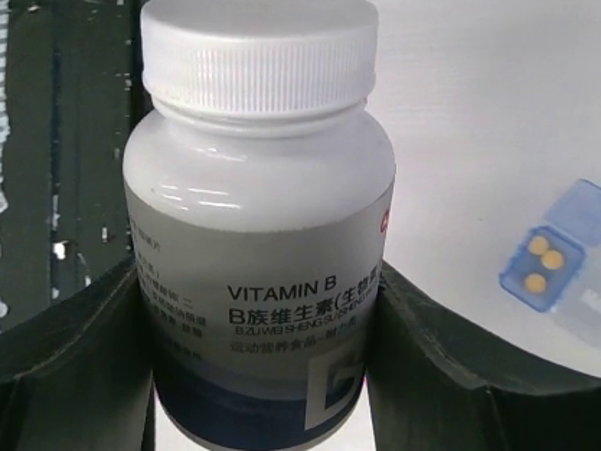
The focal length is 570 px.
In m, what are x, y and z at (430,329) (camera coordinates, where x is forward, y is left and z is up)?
(0.094, -0.021, -0.017)

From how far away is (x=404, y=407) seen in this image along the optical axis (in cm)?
9.7

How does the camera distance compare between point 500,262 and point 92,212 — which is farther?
point 92,212

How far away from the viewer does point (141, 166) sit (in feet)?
0.294

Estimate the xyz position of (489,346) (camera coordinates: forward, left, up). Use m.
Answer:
(0.087, -0.028, -0.018)

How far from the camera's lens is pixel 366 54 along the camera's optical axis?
0.277 feet

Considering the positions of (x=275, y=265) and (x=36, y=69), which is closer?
(x=275, y=265)

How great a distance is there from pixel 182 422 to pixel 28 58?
1.179 feet

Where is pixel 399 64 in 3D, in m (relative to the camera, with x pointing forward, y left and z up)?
(0.329, -0.058, 0.095)

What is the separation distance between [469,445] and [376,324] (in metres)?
0.055

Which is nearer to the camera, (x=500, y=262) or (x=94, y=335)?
(x=94, y=335)

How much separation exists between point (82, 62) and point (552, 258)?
321mm

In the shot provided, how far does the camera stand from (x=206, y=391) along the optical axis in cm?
10.7

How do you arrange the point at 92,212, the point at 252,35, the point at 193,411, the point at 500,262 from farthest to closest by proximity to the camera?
1. the point at 92,212
2. the point at 500,262
3. the point at 193,411
4. the point at 252,35

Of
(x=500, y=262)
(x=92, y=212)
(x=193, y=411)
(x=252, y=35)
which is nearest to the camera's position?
(x=252, y=35)

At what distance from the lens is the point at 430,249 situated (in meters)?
0.324

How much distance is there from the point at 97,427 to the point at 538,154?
0.280 m

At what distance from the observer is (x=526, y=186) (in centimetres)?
31.2

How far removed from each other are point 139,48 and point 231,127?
1.080ft

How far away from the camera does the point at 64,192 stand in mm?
382

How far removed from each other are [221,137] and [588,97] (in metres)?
0.282

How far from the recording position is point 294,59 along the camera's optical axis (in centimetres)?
7.6

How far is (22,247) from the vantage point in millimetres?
388
